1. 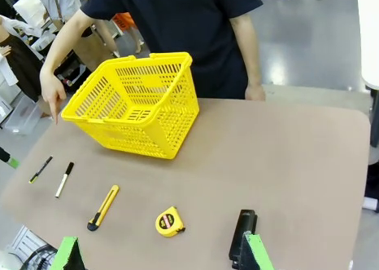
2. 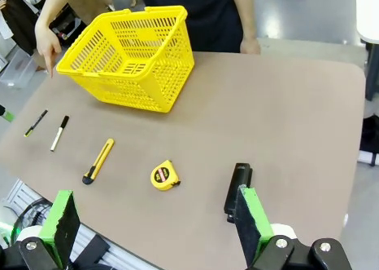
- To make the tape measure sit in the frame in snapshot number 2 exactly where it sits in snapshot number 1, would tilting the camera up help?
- yes
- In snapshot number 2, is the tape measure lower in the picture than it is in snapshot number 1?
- no
